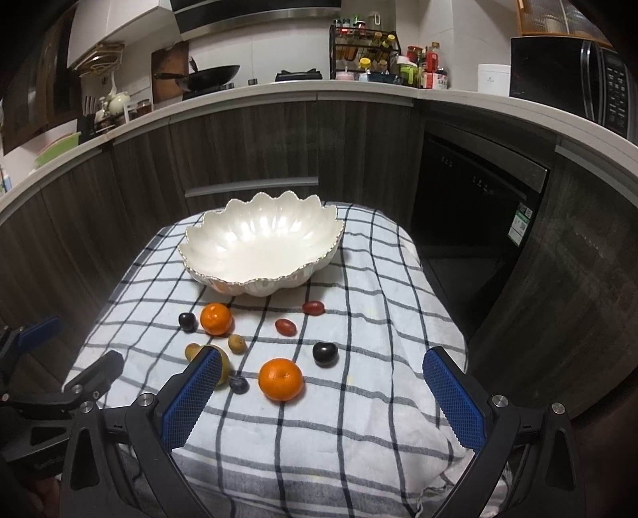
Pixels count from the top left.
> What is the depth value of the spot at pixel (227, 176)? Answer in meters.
~0.883 meters.
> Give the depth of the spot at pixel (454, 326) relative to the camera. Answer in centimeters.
~29.8 centimeters.
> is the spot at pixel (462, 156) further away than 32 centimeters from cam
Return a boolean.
True
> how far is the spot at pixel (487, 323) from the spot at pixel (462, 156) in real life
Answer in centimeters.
~44.9 centimeters.
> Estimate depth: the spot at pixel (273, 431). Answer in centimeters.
~21.0 centimeters.
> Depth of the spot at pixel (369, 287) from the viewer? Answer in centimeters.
~36.7 centimeters.
